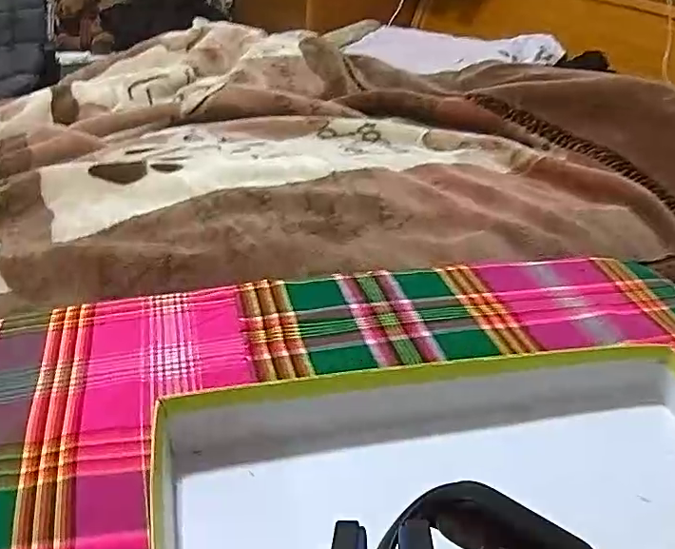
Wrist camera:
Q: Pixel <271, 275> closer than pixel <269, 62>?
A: Yep
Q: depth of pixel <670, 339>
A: 37 cm
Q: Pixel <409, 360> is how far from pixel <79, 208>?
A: 49 cm
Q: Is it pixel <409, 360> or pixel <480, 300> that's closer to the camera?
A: Pixel <409, 360>
